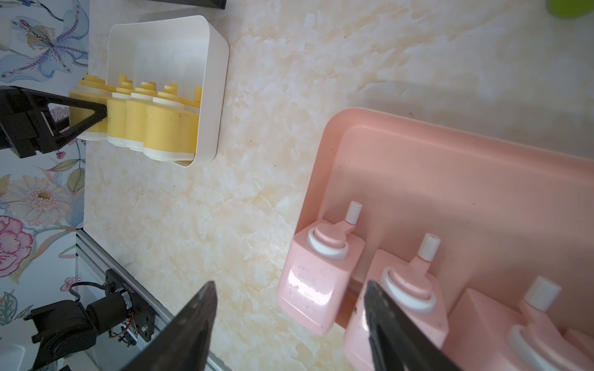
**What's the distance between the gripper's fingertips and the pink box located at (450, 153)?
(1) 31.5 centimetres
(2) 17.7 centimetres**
(2) 17.7 centimetres

